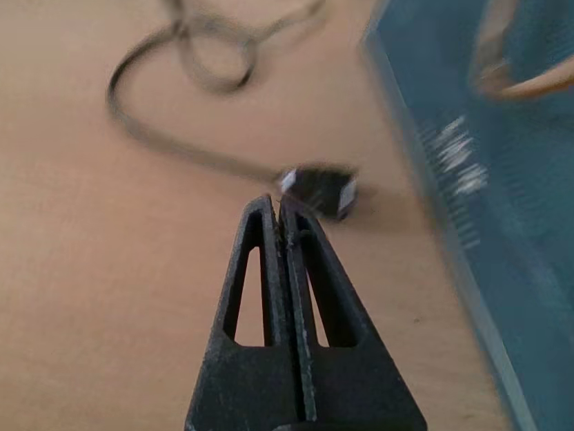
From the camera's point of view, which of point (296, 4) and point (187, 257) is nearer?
point (187, 257)

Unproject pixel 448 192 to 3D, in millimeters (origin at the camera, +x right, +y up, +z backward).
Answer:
(94, 13, -273)

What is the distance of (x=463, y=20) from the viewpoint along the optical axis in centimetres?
25.5

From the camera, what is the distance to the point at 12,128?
0.848 ft

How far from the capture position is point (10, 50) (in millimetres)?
295

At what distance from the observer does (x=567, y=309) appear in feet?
0.647

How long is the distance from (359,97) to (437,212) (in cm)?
10.8

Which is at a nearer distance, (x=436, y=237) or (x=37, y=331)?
(x=37, y=331)

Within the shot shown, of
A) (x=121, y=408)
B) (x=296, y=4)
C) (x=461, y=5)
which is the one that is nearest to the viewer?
(x=121, y=408)

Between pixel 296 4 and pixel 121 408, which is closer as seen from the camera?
pixel 121 408

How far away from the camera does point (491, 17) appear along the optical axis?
20.0 centimetres

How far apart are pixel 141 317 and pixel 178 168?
9.7 centimetres

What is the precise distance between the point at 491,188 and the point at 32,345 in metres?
0.239

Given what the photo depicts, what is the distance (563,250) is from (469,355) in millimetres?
78

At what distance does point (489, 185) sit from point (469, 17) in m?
0.091

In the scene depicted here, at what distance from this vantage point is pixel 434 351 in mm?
241

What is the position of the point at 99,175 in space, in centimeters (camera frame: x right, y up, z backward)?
(-11.2, 2.3, -25.3)

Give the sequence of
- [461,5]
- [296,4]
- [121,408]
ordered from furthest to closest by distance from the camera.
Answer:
[296,4] → [461,5] → [121,408]

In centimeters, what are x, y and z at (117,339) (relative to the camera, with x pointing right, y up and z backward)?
(-8.1, -5.9, -20.4)

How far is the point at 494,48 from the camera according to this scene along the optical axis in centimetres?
20.2

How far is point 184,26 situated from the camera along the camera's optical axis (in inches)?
13.64

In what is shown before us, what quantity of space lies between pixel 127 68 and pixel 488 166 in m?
0.240

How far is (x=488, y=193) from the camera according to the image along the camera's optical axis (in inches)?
9.52
